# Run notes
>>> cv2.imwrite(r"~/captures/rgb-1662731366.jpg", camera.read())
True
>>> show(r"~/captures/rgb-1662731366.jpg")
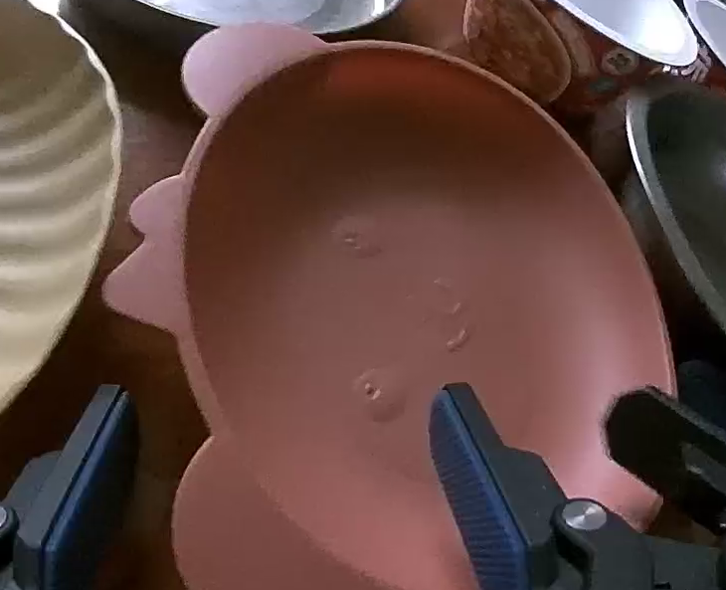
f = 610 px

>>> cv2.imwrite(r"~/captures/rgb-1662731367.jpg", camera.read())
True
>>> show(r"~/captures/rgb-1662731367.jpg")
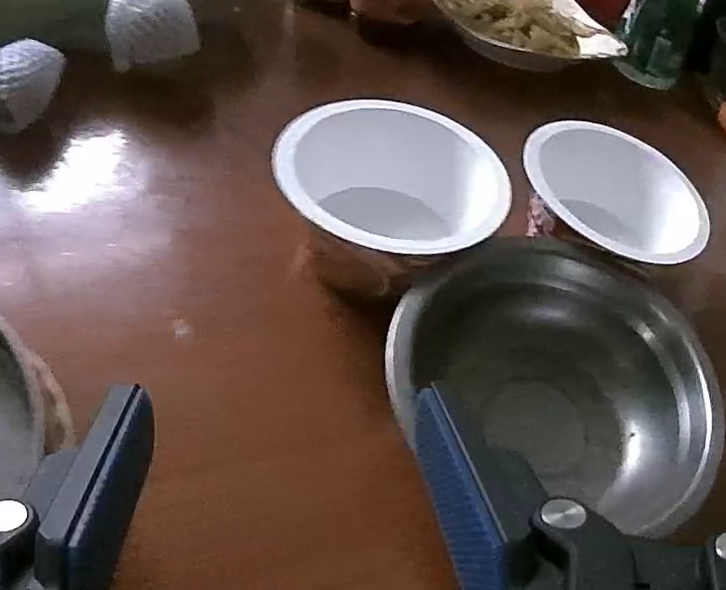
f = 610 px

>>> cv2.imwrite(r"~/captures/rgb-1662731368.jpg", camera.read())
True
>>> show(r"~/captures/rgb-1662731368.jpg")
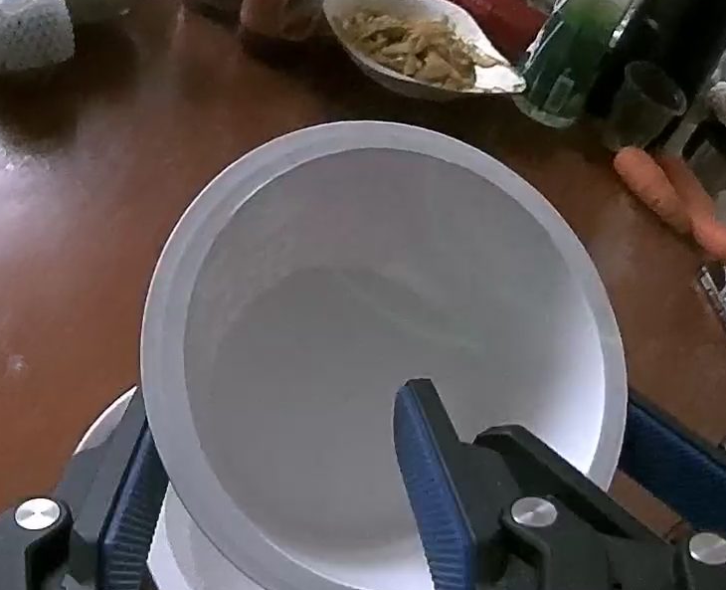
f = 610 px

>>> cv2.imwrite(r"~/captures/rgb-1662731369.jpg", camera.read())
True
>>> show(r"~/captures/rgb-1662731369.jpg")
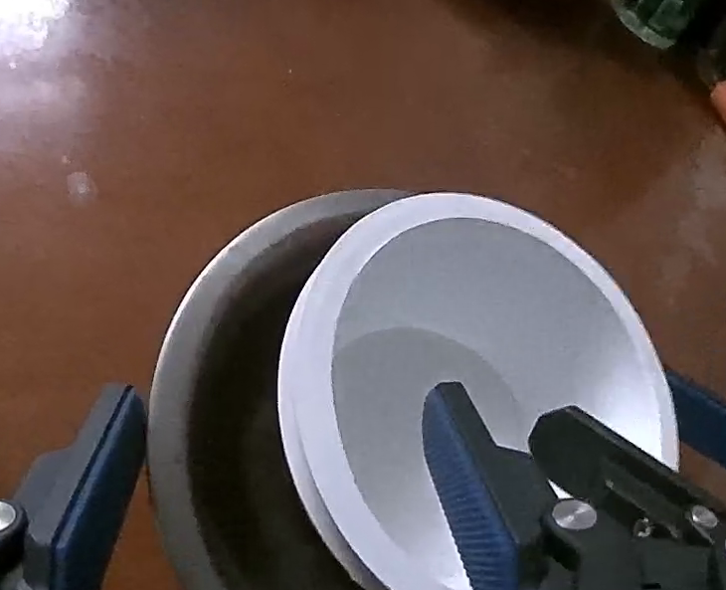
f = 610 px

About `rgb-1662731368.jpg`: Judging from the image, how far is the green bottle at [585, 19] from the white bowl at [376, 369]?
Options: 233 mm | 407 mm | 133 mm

407 mm

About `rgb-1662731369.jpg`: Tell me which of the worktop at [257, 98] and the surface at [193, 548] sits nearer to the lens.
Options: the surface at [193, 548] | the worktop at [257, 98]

the surface at [193, 548]

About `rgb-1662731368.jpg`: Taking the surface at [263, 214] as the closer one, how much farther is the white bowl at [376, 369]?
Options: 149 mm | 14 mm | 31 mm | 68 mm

31 mm

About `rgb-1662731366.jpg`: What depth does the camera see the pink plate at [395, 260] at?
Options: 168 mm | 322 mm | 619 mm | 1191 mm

168 mm

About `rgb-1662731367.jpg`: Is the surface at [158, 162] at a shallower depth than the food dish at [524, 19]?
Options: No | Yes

Yes

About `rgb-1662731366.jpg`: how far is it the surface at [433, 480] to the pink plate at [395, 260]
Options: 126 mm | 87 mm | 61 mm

61 mm

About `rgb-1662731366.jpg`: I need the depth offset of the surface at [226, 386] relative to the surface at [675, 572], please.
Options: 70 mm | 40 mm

40 mm

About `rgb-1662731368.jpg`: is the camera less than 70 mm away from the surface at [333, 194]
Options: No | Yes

No

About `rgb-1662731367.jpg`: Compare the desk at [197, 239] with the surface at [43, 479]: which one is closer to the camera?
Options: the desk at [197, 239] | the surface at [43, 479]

the surface at [43, 479]

